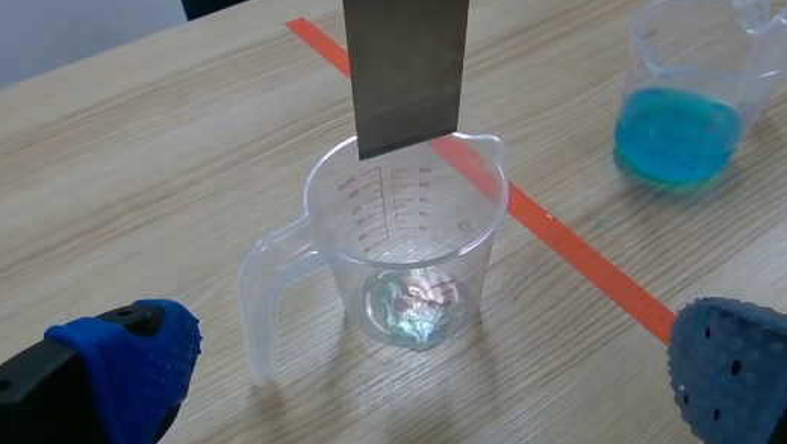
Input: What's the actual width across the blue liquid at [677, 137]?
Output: About 2.9 in
